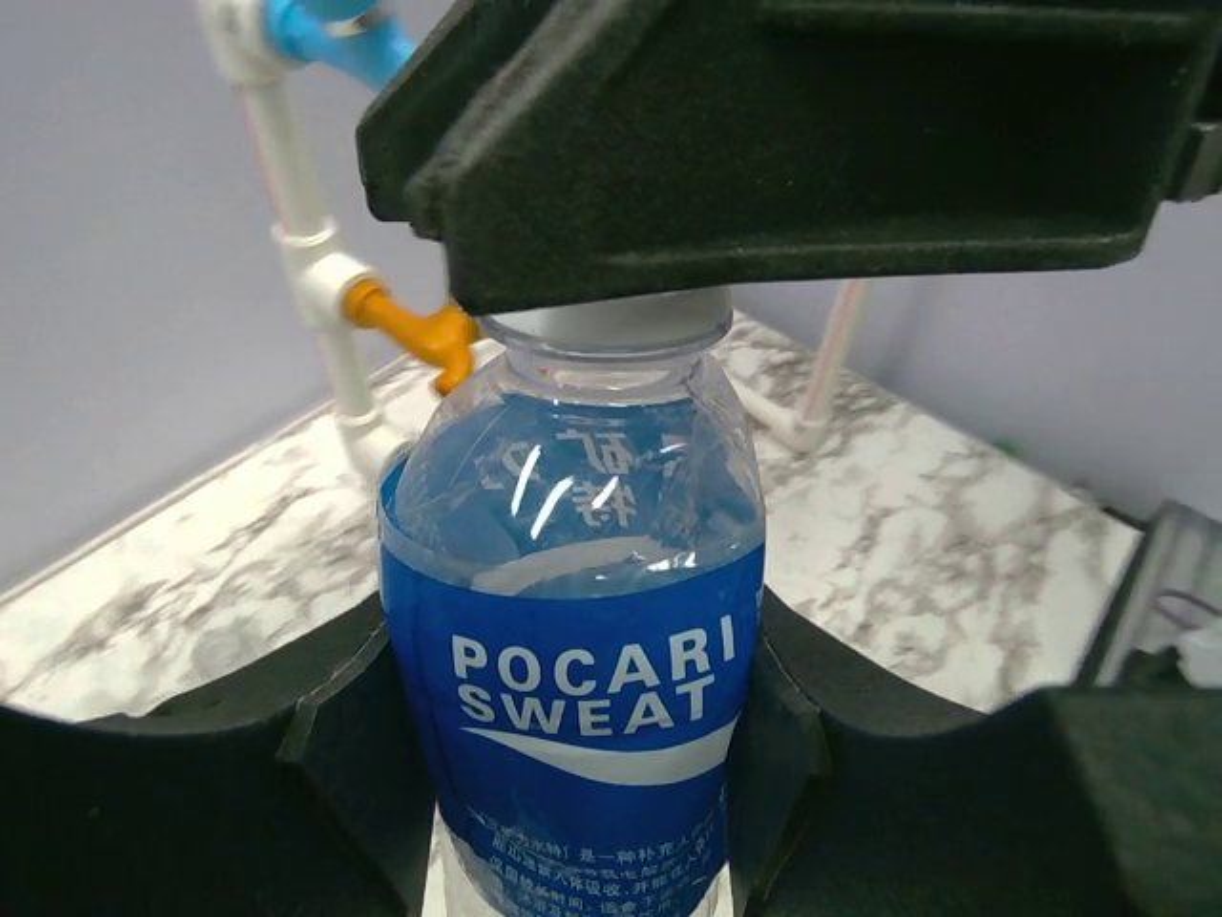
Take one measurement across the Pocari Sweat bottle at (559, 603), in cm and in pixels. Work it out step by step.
Real size ≈ 4.8 cm
Opposite edges: (384, 603), (758, 603)
Size in pixels = 758 - 384 = 374 px
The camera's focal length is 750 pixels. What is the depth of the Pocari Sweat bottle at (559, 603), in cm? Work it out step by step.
Depth = focal length × real size / size in pixels = 750 × 4.8 / 374 = 9.6 cm
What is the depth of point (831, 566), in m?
0.694
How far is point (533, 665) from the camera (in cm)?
8.8
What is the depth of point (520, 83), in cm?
6.5
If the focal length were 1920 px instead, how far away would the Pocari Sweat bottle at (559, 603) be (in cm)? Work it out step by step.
Depth = focal length × real size / size in pixels = 1920 × 4.8 / 374 = 24.6 cm
